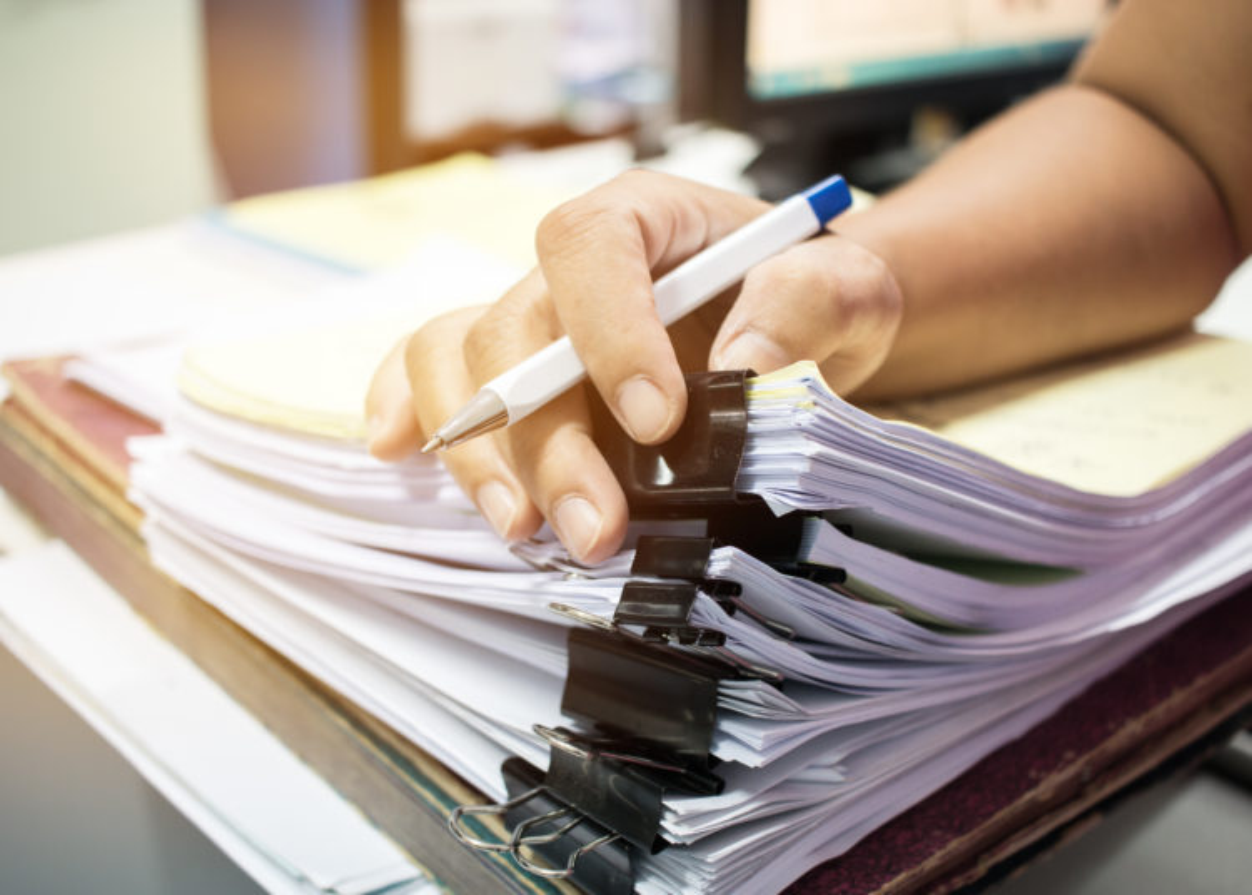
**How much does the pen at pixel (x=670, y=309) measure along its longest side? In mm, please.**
127 mm

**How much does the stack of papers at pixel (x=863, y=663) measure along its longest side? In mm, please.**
282 mm

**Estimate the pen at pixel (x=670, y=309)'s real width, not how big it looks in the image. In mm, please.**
10 mm

